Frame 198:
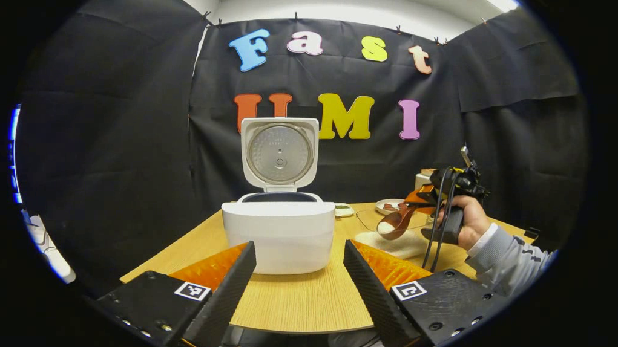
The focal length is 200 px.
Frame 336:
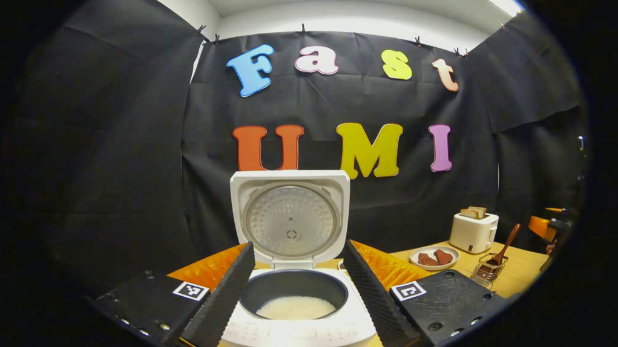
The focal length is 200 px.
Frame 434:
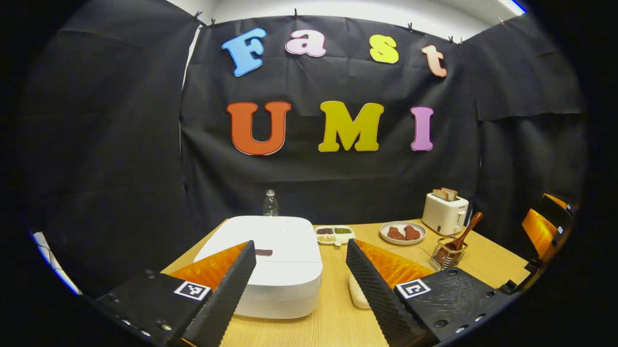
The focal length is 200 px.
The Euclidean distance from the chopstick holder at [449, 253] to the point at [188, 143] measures 49.0 inches.
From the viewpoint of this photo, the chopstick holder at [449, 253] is 15.8 inches away.
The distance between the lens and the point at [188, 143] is 35.1 inches.
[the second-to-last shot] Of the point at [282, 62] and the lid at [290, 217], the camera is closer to the lid at [290, 217].
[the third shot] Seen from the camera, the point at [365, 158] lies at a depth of 40.5 inches.
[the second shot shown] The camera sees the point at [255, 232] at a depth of 14.6 inches.
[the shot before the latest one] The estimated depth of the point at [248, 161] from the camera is 33.8 inches.
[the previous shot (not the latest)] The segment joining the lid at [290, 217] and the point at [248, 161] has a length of 22.4 inches.
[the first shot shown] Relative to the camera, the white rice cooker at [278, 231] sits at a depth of 13.0 inches.
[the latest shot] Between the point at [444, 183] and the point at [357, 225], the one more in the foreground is the point at [357, 225].
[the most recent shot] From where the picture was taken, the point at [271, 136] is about 37.4 inches away.
